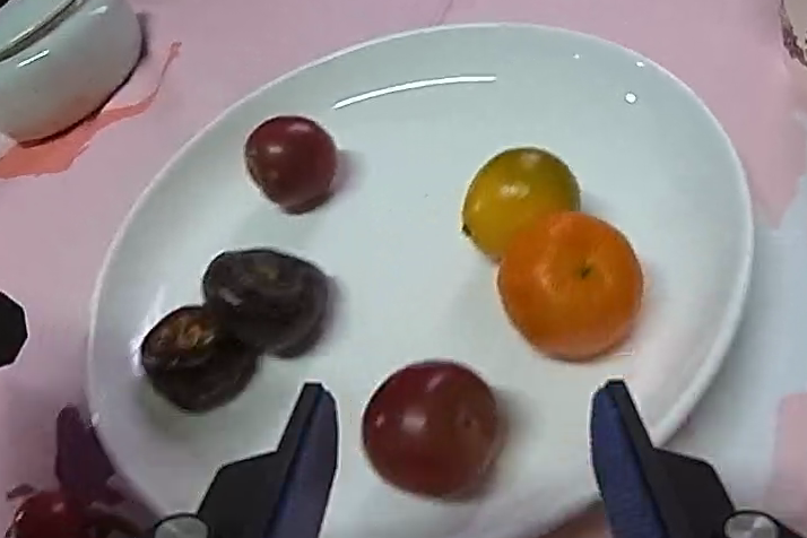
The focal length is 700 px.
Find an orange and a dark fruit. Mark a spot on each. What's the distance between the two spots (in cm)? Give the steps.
Orange: at (569, 276), depth ≈ 21.0 cm
Dark fruit: at (431, 418), depth ≈ 18.1 cm
Gap across the image ≈ 5.4 cm
Depth gap = 21.0 - 18.1 = 2.9 cm
Straight-line distance = sqrt(gap across the image^2 + depth gap^2) = sqrt(5.4^2 + 2.9^2) = 6.1 cm
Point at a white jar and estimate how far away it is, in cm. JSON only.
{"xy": [67, 41], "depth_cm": 40.1}
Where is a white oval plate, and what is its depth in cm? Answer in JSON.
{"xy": [418, 107], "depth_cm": 32.5}
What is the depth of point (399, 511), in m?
0.198
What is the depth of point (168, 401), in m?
0.234
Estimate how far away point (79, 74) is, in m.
0.412
